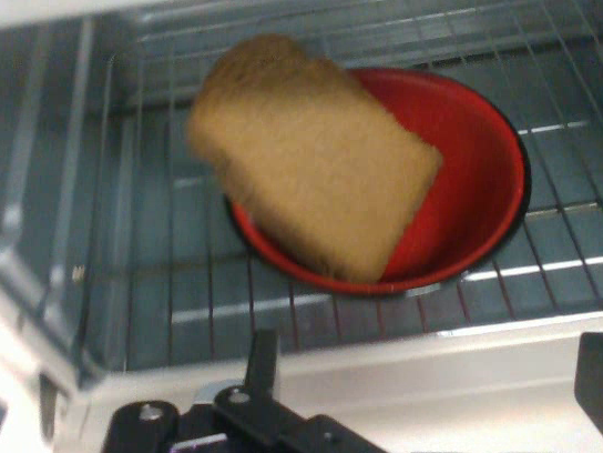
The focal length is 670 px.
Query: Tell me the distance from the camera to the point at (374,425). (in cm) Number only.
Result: 37.4
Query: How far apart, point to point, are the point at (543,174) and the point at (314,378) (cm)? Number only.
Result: 22.4
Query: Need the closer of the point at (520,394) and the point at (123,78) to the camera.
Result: point at (520,394)
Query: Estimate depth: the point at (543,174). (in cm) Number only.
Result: 47.7
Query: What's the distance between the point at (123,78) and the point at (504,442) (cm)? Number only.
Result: 42.0
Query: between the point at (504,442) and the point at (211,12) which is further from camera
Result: point at (211,12)
